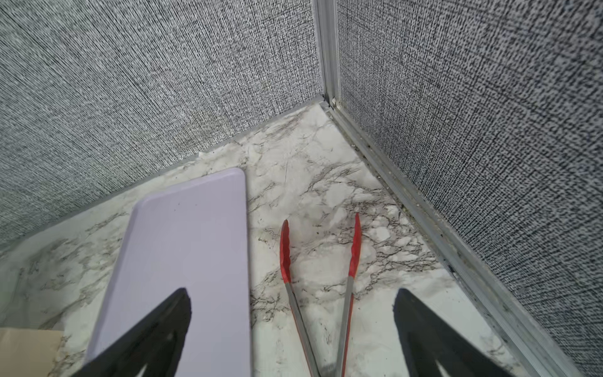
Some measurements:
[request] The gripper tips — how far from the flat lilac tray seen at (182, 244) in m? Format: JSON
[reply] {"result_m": 0.387}
